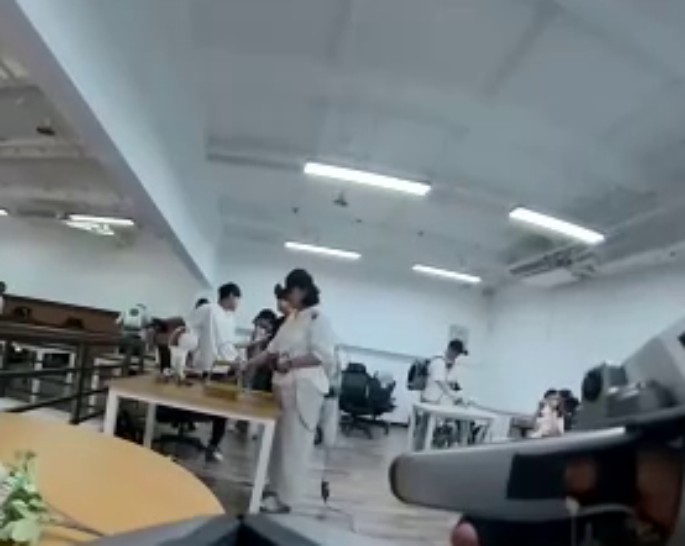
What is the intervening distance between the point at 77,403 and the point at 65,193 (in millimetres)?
4207

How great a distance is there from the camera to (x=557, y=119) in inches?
131.12

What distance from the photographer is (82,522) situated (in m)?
0.337

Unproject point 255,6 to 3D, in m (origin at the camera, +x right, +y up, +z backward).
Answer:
(-0.505, 1.939, -2.426)

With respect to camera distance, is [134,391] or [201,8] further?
[201,8]

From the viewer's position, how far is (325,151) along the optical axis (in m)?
4.118

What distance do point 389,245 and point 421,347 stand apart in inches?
61.50

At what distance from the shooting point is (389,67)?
3.014 metres

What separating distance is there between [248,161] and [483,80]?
8.117ft

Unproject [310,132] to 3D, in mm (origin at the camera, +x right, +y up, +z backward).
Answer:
(-285, 1444, -3809)

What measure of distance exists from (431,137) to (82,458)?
392.4 cm

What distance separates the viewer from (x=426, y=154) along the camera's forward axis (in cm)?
406.5

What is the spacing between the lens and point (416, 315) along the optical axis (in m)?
5.642

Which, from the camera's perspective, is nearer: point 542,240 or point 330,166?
point 330,166

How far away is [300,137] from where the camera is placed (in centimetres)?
390.0

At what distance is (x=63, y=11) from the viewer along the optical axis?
1.093 metres

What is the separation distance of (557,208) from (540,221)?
139.5 centimetres

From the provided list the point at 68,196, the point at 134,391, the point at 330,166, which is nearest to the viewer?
the point at 134,391

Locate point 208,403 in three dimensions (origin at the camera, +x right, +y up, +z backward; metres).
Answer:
(-0.651, -0.655, -1.697)

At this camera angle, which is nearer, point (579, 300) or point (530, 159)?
point (530, 159)

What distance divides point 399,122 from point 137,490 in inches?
146.89

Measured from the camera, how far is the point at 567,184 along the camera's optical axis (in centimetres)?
423.3

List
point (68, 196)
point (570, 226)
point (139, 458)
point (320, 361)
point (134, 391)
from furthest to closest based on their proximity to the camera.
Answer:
point (68, 196) > point (570, 226) > point (320, 361) > point (134, 391) > point (139, 458)
